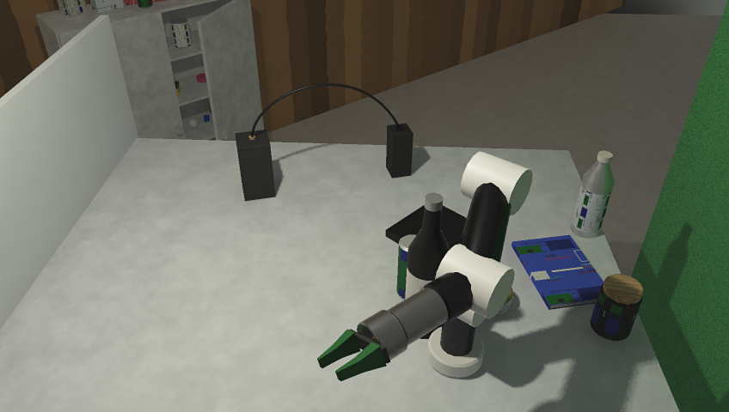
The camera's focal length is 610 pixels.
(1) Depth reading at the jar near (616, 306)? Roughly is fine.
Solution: 4 ft
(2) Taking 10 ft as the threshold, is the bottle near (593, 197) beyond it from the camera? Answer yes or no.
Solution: No
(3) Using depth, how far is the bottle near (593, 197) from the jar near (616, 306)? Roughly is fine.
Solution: 1 ft
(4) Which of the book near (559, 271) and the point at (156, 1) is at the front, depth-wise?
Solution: The book near (559, 271)
